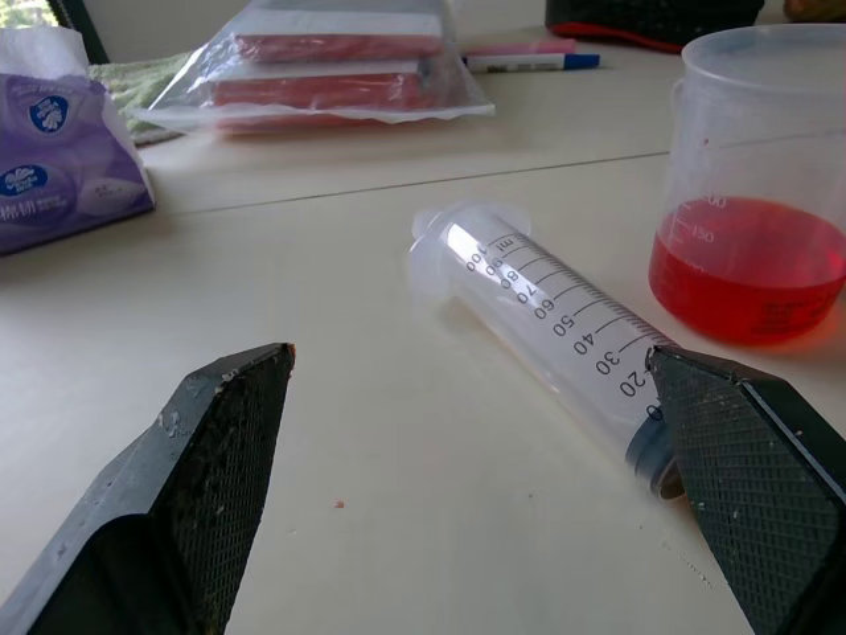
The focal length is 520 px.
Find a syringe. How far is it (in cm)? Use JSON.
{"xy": [583, 343], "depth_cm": 15.5}
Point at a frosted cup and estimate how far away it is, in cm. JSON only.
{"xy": [747, 267], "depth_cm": 17.4}
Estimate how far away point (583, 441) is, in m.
0.159
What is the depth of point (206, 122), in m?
0.386
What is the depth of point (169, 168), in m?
0.368
